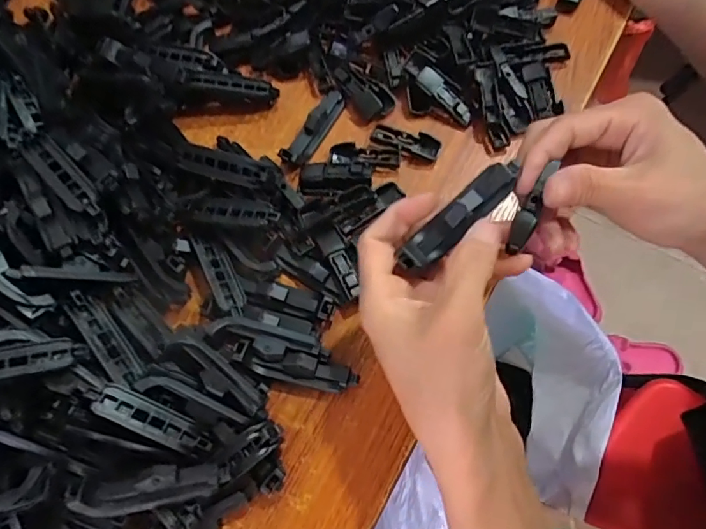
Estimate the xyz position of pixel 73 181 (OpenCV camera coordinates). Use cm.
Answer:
(-17.0, -5.0, 30.8)

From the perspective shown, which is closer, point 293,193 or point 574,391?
point 293,193

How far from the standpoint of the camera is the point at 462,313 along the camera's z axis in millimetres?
201

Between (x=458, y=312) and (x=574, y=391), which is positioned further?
(x=574, y=391)

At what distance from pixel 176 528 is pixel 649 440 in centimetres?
41.7

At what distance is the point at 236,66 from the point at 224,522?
0.32m

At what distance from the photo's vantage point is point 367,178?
0.34 m

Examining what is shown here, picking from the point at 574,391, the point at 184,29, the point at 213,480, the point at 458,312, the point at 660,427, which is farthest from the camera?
the point at 574,391

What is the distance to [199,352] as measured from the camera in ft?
0.97

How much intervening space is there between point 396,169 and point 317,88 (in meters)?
0.09

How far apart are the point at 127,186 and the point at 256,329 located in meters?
0.12

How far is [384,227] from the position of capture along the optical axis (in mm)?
243

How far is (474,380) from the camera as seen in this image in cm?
20.0

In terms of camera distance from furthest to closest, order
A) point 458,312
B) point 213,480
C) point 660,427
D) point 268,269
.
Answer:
1. point 660,427
2. point 268,269
3. point 213,480
4. point 458,312

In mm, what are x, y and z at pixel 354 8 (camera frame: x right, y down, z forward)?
(2, -200, 381)

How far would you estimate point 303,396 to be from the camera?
302mm

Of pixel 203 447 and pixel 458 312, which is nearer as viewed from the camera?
pixel 458 312

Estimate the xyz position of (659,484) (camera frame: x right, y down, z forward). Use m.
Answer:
(0.279, 0.201, 0.426)

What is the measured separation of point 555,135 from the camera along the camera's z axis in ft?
0.77

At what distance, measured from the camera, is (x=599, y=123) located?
0.761 ft

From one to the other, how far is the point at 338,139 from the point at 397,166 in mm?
50

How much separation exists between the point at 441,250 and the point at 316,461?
14.6 centimetres

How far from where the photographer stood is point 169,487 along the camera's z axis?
10.27 inches
